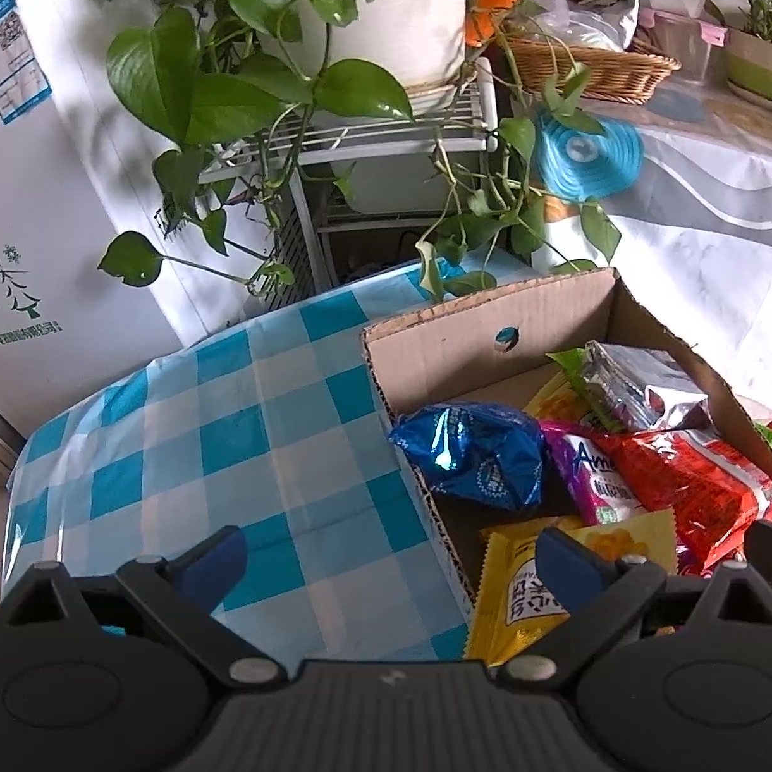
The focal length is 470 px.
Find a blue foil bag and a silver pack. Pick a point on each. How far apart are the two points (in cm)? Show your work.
Blue foil bag: pixel (474, 464), depth ~ 22.5 cm
Silver pack: pixel (645, 382), depth ~ 22.3 cm
Offset across the image ~ 10.3 cm
Depth offset = 22.5 - 22.3 = 0.2 cm
Distance = sqrt(offset across the image**2 + depth offset**2) = sqrt(10.3**2 + 0.2**2) = 10.3 cm
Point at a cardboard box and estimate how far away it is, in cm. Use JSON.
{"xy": [461, 331], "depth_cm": 28.5}
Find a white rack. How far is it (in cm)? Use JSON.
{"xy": [396, 150], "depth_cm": 29.3}
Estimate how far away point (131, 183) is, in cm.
32.1
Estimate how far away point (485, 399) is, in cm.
31.8
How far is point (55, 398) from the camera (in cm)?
54.3
